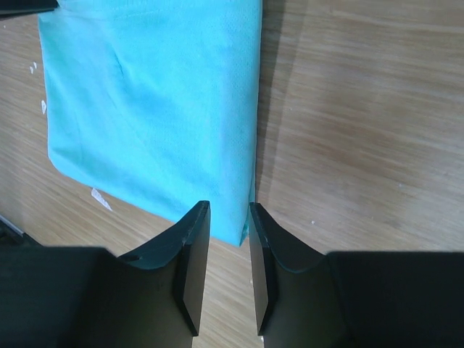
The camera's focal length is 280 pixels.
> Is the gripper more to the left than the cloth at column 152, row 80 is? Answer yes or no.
no
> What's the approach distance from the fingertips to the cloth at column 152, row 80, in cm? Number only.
10.9
